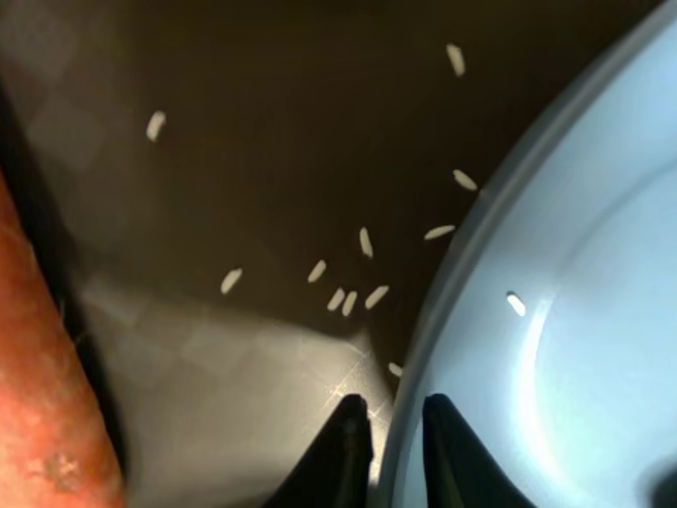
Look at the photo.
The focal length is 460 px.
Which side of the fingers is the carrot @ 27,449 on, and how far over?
6.9 cm left.

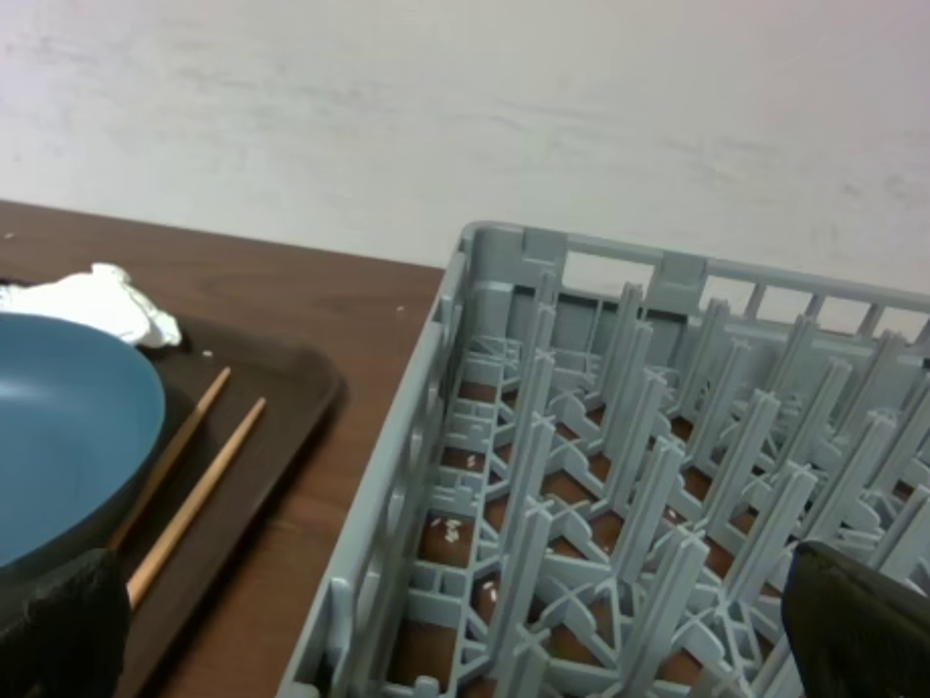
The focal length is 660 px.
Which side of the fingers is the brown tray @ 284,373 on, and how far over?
11.2 cm left.

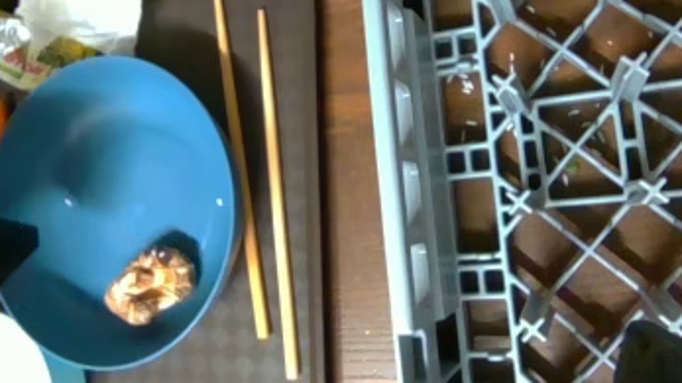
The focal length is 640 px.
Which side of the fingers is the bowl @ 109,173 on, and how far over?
15.0 cm left.

